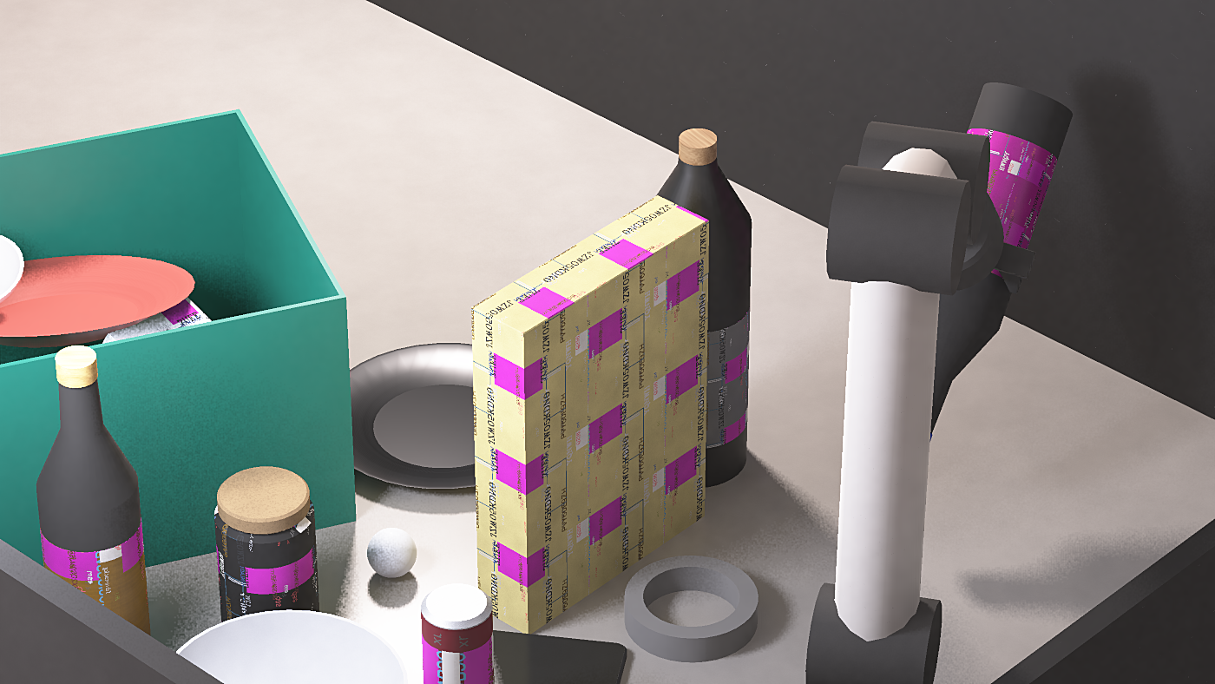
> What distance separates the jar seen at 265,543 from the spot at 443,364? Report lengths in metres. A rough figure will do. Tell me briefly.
Roughly 0.4 m in a straight line.
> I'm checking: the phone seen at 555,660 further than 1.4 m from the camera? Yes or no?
yes
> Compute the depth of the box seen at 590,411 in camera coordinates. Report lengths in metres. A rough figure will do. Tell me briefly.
About 3.2 m.
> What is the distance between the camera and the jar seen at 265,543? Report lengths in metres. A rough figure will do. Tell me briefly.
I'd say 3.2 m.
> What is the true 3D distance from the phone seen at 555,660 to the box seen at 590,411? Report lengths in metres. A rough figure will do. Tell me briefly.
My estimate is 0.2 m.
